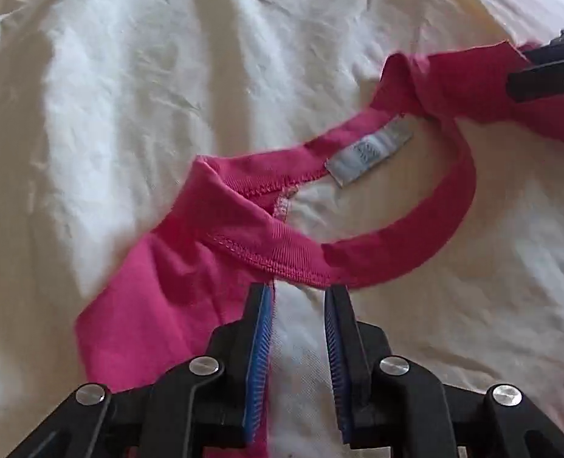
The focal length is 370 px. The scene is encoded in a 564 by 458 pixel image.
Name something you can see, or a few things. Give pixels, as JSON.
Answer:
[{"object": "label", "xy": [365, 158]}, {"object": "pink collar", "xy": [398, 231]}, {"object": "shirt", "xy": [156, 73]}]

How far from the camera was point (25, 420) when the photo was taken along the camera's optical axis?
4.66 inches

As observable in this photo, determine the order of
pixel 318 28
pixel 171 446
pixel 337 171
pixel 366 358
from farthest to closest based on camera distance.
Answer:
pixel 318 28, pixel 337 171, pixel 366 358, pixel 171 446

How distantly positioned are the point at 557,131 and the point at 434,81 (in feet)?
0.337

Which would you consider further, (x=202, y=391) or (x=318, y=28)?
(x=318, y=28)

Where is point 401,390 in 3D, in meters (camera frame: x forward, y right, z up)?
(0.066, 0.023, -0.032)

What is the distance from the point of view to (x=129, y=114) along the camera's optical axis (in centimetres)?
17.9

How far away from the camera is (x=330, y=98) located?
19.0 centimetres

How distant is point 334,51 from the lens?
0.675 ft

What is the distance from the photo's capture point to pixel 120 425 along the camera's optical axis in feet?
0.198

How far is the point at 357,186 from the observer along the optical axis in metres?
0.170

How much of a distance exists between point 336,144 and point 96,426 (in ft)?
0.515

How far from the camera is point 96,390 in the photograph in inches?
2.58

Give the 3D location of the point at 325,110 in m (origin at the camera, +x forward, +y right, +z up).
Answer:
(0.186, 0.022, 0.061)

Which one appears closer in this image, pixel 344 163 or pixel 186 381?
pixel 186 381

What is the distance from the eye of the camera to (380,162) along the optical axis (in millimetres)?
176

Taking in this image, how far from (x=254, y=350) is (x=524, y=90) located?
0.213 m

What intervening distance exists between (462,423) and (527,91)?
205 mm
